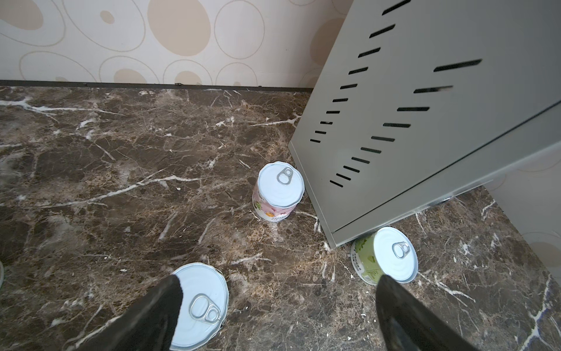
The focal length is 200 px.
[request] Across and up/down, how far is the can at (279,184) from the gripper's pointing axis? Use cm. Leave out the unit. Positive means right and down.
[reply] (0.5, 5.9)
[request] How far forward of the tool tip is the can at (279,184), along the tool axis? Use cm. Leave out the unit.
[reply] 20.1
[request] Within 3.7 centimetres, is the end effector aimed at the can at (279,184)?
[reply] No.
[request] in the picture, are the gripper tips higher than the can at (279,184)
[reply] No.
